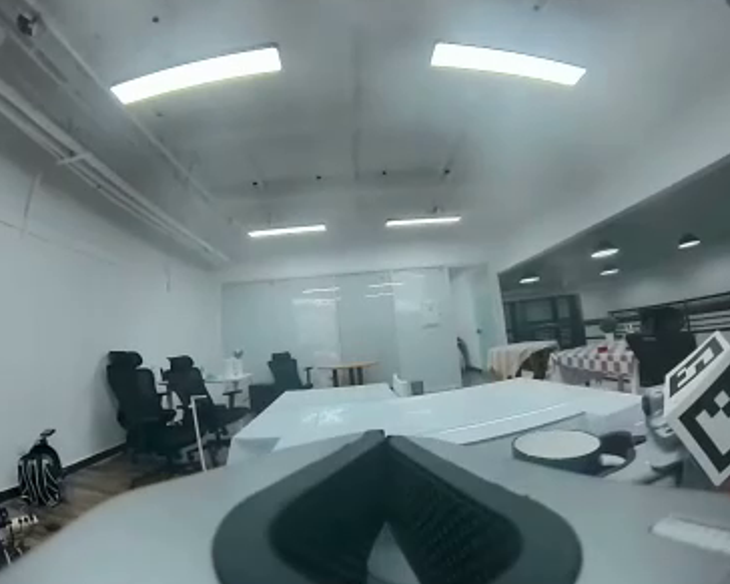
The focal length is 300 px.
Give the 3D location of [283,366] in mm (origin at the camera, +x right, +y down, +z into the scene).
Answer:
(-1465, 1336, 5303)

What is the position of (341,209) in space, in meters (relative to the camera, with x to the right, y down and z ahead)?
(-0.469, -1.649, 5.937)

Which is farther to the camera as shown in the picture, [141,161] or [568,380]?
[141,161]

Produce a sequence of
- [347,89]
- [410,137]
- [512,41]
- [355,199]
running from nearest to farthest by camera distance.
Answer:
1. [512,41]
2. [347,89]
3. [410,137]
4. [355,199]

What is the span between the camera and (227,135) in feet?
11.801

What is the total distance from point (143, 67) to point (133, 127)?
0.927 meters

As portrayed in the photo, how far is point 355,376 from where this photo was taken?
16.844ft

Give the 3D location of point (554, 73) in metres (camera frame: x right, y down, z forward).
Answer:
(1.425, -1.675, 1.752)

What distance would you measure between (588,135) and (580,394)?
4157mm

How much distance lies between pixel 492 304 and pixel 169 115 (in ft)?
20.830

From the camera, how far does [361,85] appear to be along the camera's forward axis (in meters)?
3.008

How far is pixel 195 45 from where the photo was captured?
215.4cm

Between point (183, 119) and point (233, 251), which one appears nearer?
point (183, 119)

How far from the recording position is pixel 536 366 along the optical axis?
13.039 feet

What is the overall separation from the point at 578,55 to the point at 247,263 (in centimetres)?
629.0

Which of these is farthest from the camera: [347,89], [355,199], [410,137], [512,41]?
[355,199]

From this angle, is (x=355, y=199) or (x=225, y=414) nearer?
(x=225, y=414)

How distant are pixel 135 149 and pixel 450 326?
602.6 cm

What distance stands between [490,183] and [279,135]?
396.2 cm

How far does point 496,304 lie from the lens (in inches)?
236.75

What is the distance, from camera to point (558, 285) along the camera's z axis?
659.1 centimetres

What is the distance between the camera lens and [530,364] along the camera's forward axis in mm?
4061

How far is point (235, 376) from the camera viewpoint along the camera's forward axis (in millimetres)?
3770
